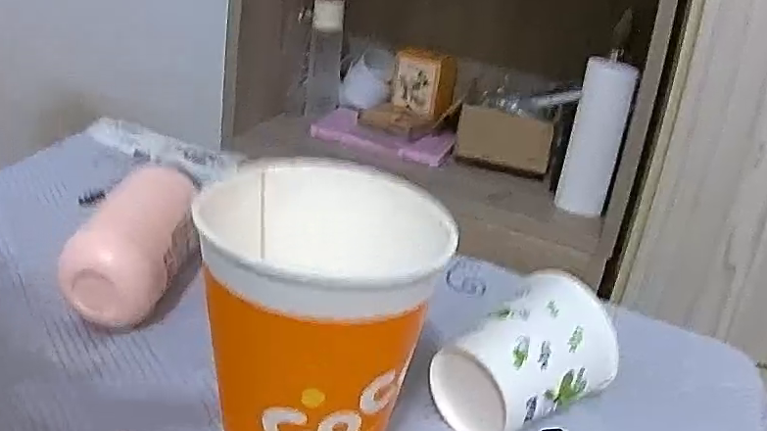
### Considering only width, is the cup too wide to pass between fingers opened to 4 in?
no

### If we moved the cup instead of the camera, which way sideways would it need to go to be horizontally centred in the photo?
left

